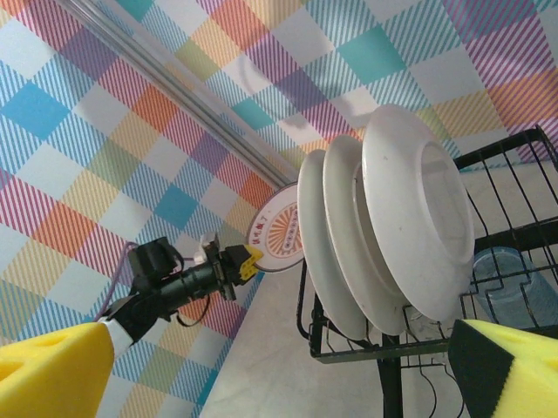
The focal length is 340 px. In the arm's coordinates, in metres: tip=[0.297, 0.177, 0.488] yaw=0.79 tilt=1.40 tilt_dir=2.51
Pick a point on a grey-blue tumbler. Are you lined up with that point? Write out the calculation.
Grey-blue tumbler: pixel (510, 279)
Spot straight below the gripper: below the picture
Gap right in the picture ≈ 0.057 m
Gap up in the picture ≈ 0.178 m
Picture right, in the arm's axes = (cos(yaw), sin(yaw)) = (cos(0.79), sin(0.79)) = (0.704, 0.710)
Picture up, in the arm's axes = (-sin(yaw), cos(yaw)) = (-0.710, 0.704)
Move = gap right × picture right + gap up × picture up = 0.057 × (0.704, 0.710) + 0.178 × (-0.710, 0.704) = (-0.086, 0.166) m
New position = tip + move = (0.297, 0.177) + (-0.086, 0.166) = (0.211, 0.343) m
Distance to move = √((-0.086)² + 0.166²) = 0.187 m
Lined up (within 0.02 m)? 0.187 ≥ 0.02, so no
